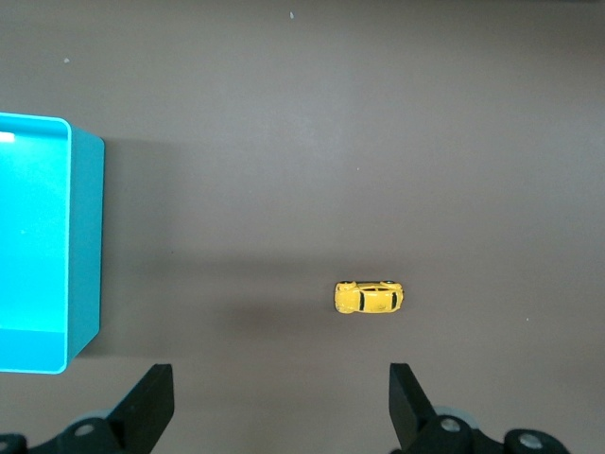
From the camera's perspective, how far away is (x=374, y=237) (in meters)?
0.569

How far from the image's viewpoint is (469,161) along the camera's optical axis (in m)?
0.561

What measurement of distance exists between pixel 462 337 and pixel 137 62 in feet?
2.136

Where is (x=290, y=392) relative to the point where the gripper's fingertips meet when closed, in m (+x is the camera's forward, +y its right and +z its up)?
(0.428, -0.014, -0.200)

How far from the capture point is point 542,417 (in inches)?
24.46

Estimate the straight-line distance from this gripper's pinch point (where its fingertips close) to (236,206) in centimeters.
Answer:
41.0

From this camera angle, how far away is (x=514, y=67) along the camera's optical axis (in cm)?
54.6

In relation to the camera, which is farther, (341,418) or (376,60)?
(341,418)

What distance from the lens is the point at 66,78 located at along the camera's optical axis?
20.35 inches

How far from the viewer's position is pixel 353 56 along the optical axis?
0.532 metres

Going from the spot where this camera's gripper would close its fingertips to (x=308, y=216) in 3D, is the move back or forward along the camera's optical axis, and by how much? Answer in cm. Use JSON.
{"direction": "forward", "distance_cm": 39.5}

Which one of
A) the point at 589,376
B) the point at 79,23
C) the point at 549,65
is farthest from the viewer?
the point at 589,376

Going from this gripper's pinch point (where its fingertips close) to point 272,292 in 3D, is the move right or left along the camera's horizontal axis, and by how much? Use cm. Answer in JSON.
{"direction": "left", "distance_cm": 4.1}

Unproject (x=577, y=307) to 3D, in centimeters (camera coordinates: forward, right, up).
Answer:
(59.9, 44.9, -12.7)

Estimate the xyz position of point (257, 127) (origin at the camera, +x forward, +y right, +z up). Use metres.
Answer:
(0.538, -0.070, 0.153)

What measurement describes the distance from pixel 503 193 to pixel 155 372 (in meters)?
0.576

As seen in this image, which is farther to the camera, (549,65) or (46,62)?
(549,65)

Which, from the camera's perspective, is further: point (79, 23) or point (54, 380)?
point (54, 380)

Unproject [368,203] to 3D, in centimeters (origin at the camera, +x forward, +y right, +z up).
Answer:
(56.2, 9.6, 4.2)

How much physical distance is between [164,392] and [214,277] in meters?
0.430

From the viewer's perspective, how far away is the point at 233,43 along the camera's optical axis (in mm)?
522

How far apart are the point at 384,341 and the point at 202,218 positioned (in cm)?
34.7

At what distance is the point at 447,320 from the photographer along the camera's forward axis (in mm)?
591

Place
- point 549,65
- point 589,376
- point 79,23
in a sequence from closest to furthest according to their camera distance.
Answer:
1. point 79,23
2. point 549,65
3. point 589,376

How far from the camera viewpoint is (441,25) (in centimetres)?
53.3

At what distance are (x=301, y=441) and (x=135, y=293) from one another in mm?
361

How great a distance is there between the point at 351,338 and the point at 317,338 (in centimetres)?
5.5
